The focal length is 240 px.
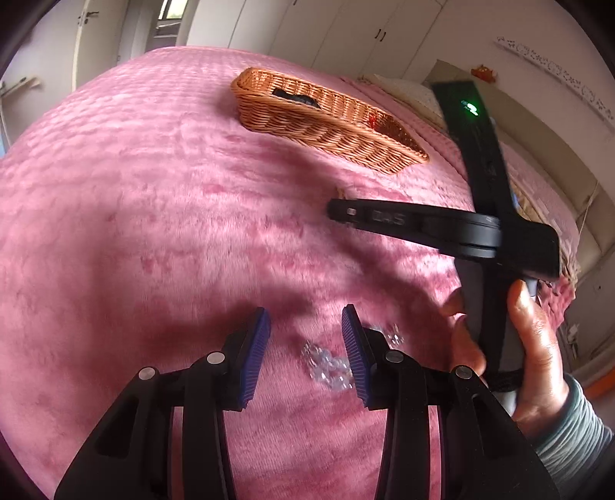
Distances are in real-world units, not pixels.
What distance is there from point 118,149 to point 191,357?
21.2 centimetres

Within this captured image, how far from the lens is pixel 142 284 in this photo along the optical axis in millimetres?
109

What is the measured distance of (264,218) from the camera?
0.581 ft

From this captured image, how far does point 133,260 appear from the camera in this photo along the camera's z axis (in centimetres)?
11.4

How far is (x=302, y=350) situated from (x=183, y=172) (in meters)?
0.169

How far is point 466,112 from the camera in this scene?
3.47 inches

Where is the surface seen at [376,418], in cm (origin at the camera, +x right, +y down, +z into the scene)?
(4.0, 9.6, 11.0)

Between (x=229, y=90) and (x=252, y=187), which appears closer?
(x=252, y=187)

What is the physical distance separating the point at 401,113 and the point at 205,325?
1184 mm

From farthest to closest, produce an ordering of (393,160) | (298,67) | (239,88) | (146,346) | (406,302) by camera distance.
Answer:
(298,67) > (393,160) > (239,88) > (406,302) > (146,346)

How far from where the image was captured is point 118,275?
104 millimetres

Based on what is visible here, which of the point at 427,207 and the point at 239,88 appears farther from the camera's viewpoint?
the point at 239,88

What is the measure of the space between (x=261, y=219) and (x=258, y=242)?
0.024 m

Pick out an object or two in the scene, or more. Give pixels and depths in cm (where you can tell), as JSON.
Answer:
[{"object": "clear bead bracelet", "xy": [327, 365]}, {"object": "basket", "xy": [327, 127], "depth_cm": 25.8}]

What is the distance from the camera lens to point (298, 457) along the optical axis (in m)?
0.084

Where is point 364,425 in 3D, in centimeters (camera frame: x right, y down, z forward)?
(3.2, 9.7, 10.6)

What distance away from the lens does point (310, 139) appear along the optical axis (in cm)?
28.5

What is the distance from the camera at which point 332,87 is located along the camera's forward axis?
30.27 inches
